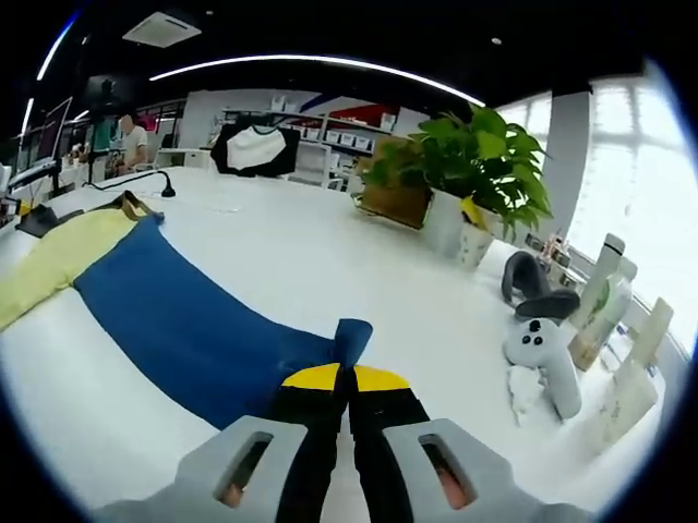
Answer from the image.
[INFO] distance from camera to point [297, 217] (mm): 460
[INFO] distance from point [526, 182] to point [159, 354] (mm): 578
[INFO] farther object (point [526, 182] | point [313, 168]): point [313, 168]
[INFO] point [274, 120] range from camera (mm): 4411
[INFO] range to point [323, 248] (mm): 342
[INFO] 3D distance between point [297, 217] and point [274, 120] (mm): 5295
[INFO] depth at point [159, 354] (mm): 101
[INFO] sensor-to-point [322, 154] distance (mm): 2105
